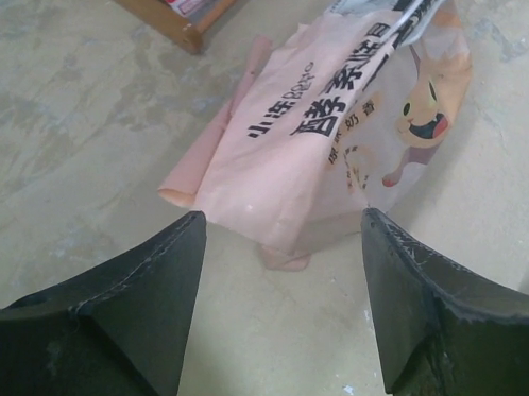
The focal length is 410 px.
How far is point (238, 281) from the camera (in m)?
0.328
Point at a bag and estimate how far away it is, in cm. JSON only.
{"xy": [357, 127], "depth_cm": 22.1}
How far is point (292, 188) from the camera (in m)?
0.166
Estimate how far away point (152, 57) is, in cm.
39.4
